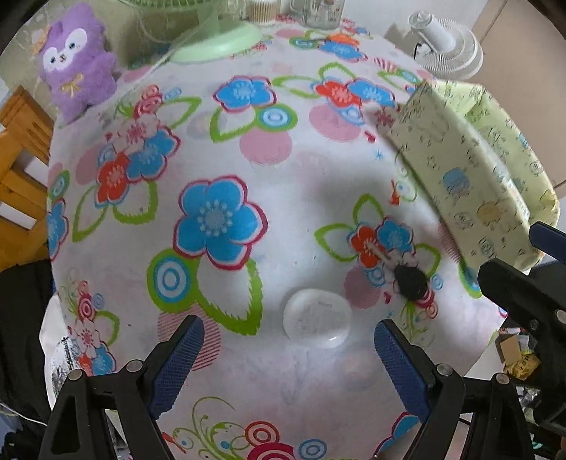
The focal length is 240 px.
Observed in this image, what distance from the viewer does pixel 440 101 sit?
5.99 inches

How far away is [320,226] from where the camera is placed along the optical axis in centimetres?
20.8

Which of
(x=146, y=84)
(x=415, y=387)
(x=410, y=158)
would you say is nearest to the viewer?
(x=415, y=387)

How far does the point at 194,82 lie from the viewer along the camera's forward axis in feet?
0.903

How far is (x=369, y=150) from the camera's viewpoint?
24.1 centimetres

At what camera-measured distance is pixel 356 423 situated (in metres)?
0.149

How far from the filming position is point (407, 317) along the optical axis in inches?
7.24

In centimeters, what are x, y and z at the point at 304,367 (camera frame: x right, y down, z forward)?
(1.8, 11.3, 16.8)

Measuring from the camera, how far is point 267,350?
172 mm

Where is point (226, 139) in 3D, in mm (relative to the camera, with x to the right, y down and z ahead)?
(-61, -99, 237)

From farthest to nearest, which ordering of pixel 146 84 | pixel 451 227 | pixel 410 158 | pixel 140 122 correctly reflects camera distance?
pixel 146 84, pixel 140 122, pixel 410 158, pixel 451 227

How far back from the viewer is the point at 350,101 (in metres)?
0.269

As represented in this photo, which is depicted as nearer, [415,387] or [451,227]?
[415,387]

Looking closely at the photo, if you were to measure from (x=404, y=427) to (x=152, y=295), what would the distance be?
0.276m

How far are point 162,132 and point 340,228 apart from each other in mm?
233

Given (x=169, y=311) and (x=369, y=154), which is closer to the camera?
(x=169, y=311)

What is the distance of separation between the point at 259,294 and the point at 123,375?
0.135 m

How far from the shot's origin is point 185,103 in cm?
25.8

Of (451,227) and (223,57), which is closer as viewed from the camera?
(451,227)

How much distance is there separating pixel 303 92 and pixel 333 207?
0.554ft

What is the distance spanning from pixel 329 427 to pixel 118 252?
26.0 centimetres

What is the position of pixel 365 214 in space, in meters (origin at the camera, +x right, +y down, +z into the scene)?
(0.079, -0.016, 0.214)

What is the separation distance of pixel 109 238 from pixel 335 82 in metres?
0.344
